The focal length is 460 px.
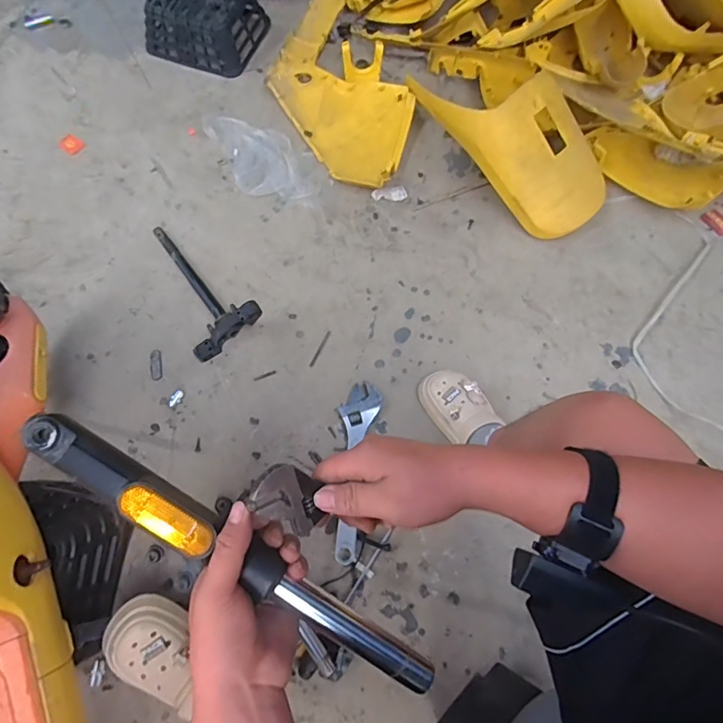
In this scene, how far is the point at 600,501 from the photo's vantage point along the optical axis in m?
0.330

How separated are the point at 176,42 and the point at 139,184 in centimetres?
48.4

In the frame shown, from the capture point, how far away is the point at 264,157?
3.973 ft

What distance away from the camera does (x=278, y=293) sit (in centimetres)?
108.0

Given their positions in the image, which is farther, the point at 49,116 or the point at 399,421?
the point at 49,116

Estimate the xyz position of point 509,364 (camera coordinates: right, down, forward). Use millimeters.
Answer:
(326, 7, 1008)

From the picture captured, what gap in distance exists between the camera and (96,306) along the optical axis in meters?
1.063

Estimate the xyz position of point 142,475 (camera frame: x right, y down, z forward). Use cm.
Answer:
(-16.5, 8.6, 34.4)

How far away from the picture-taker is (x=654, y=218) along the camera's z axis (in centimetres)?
111.3

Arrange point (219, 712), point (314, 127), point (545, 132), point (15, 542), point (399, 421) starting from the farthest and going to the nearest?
1. point (314, 127)
2. point (545, 132)
3. point (399, 421)
4. point (15, 542)
5. point (219, 712)

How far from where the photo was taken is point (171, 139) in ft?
4.062

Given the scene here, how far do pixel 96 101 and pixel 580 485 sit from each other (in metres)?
1.569

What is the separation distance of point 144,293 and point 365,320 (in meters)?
0.524

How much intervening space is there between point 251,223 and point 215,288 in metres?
0.199

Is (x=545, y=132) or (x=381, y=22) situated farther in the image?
(x=381, y=22)

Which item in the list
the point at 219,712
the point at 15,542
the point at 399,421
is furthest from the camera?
the point at 399,421

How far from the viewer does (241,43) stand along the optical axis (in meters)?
1.338

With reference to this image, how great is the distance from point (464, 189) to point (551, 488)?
0.999 metres

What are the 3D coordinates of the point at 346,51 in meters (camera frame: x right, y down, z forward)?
(-0.041, -0.870, 1.284)

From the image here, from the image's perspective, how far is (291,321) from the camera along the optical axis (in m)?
1.050

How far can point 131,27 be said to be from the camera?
142.4 cm

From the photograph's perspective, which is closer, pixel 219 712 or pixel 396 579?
pixel 219 712

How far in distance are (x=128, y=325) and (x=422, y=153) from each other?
0.859 metres
